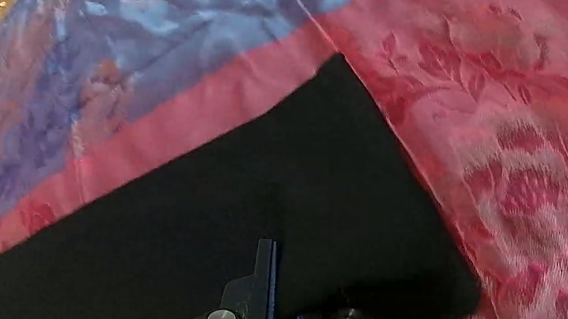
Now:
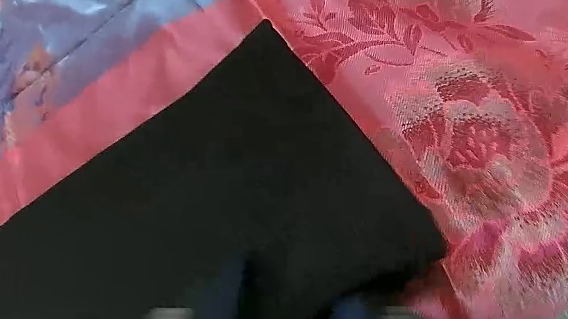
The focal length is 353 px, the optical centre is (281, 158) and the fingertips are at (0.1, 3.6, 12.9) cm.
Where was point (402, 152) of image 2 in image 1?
[462, 195]
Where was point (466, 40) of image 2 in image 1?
[525, 91]
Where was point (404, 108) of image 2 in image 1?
[465, 154]
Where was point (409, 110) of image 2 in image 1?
[471, 156]
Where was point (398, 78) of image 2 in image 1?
[462, 124]
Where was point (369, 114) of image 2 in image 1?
[433, 157]
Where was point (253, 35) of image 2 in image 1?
[324, 68]
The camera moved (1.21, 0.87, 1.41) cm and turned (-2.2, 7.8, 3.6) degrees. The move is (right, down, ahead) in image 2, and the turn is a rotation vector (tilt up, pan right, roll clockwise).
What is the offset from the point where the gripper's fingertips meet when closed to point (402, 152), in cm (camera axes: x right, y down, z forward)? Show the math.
In image 1: (462, 195)
Lens distortion: too large to triangulate
Estimated depth: about 13.5 cm
Right of the camera: about 4.9 cm
Down from the camera: about -0.2 cm
Offset = (right, down, depth) - fingertips = (4.9, -0.2, 13.5) - (0.1, 3.6, 12.9) = (4.8, -3.8, 0.6) cm
Between the fingers? no
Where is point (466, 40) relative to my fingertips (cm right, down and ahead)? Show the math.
In image 1: (525, 91)
Lens distortion: large, but it mostly cancels out here
With the camera's turn undone = (525, 91) rotated by (2.2, -7.8, -3.6) degrees = (457, 70)
Parallax in y = 70 - 40 = 30 px
Pixels from centre = 70 - 158 = -88 px
Depth = (focal length * move down - pixels from centre * move ahead) / parallax = (353 * 0.87 - (-88) * 1.41) / 30 = (307.11 - (-124.08)) / 30 = 431.19 / 30 = 14.4 cm
Right of the camera: about 8.8 cm
Down from the camera: about -5.6 cm
Offset = (right, down, depth) - fingertips = (8.8, -5.6, 14.4) - (0.1, 3.6, 12.9) = (8.7, -9.2, 1.5) cm
Between the fingers? no
